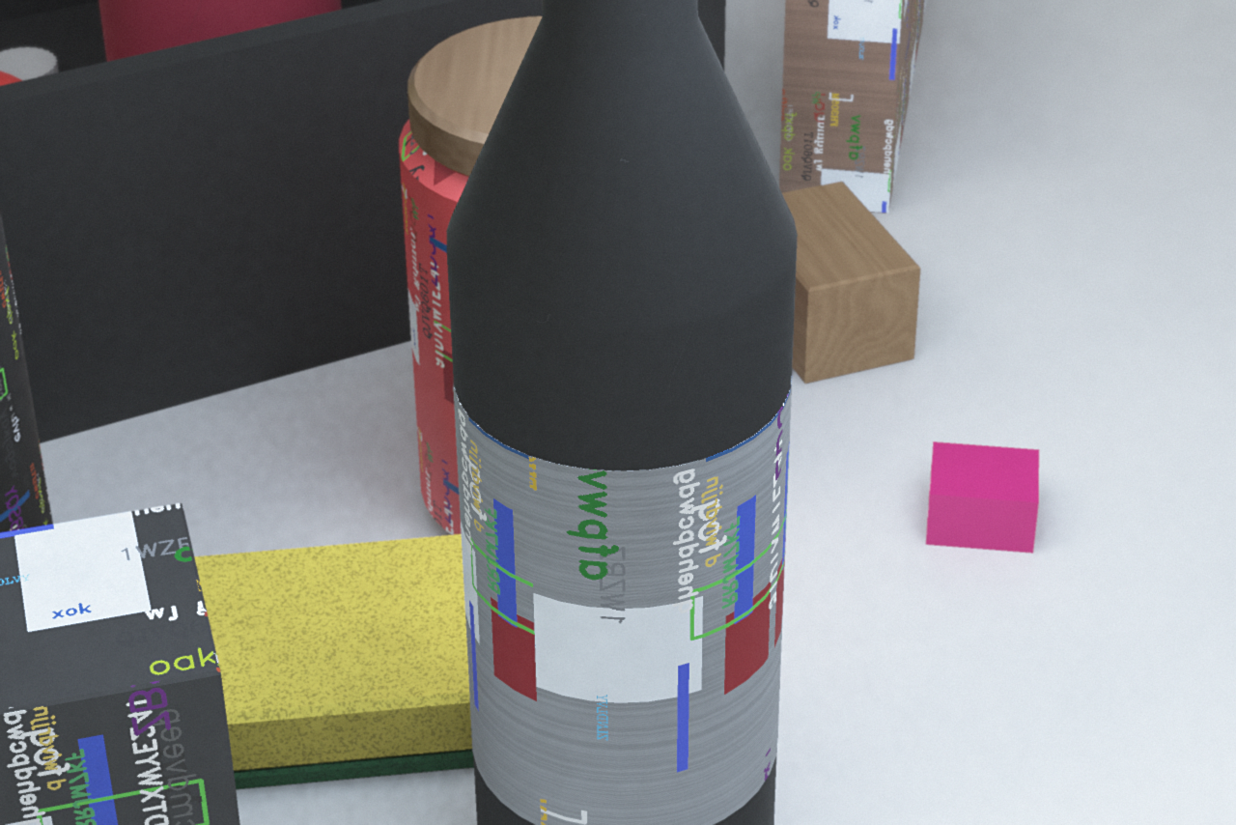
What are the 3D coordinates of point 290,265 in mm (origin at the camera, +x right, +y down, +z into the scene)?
(-105, -47, 819)

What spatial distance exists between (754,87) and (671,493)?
0.476 metres

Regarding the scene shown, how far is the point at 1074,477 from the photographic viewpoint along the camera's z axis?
793 mm

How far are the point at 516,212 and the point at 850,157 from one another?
400 mm

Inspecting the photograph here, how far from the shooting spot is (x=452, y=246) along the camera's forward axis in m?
0.548

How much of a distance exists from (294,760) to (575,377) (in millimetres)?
191

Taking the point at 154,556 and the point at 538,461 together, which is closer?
the point at 538,461

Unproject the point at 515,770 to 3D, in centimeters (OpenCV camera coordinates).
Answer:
(-2.4, 8.5, 60.9)

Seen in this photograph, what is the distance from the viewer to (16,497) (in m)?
0.698

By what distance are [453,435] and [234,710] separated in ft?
0.368

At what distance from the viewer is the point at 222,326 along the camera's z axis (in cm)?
82.0

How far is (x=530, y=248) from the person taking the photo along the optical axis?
52.7 cm

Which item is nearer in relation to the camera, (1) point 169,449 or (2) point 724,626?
(2) point 724,626

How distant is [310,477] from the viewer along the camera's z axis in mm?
796

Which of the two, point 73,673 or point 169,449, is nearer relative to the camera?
point 73,673

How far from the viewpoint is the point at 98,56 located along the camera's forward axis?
1021 mm

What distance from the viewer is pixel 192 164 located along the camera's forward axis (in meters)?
0.784
